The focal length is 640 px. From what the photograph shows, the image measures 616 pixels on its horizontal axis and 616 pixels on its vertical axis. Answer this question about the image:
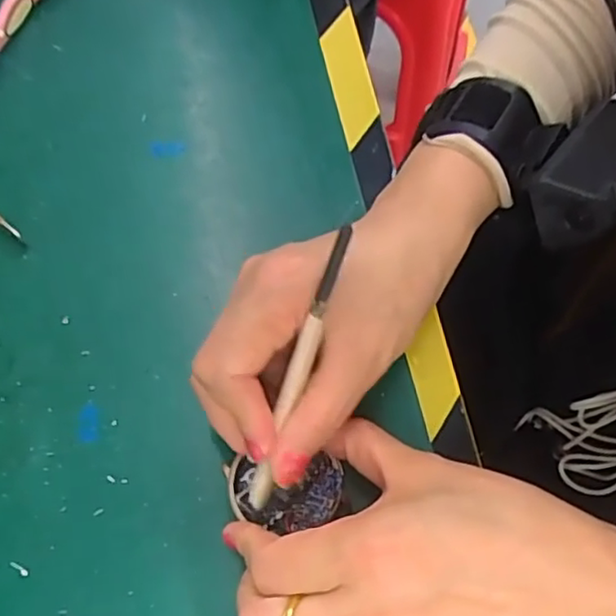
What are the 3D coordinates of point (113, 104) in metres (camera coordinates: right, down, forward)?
(-0.099, -0.103, 0.334)

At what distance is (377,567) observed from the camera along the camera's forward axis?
190 mm

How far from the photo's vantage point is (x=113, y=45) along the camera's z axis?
35.6 cm

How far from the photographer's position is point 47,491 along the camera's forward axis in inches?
9.85

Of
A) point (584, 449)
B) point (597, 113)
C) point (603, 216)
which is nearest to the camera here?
point (603, 216)

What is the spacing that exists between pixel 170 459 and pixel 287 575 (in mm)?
79

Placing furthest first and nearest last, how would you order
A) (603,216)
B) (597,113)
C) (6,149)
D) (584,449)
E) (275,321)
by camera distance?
(584,449) > (6,149) > (597,113) > (603,216) > (275,321)

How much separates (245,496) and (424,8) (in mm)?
877

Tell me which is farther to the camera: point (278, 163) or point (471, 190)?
point (278, 163)

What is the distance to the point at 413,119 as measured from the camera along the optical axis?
3.671 feet

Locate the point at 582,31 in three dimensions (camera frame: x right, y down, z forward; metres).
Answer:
(0.119, -0.119, 0.288)

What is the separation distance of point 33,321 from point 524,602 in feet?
0.741

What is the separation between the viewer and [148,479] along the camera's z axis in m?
0.254

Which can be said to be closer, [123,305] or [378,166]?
[123,305]

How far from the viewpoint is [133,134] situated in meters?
0.329

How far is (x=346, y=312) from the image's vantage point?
22.6cm

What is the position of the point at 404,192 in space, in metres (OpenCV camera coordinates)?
(0.039, -0.046, 0.264)

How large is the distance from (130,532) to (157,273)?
11.6 centimetres

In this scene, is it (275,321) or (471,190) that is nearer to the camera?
(275,321)

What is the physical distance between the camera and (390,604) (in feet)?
0.618

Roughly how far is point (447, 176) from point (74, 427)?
185 millimetres

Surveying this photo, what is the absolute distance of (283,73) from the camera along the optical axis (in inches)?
13.61

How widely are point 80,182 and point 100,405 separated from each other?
11.7 centimetres
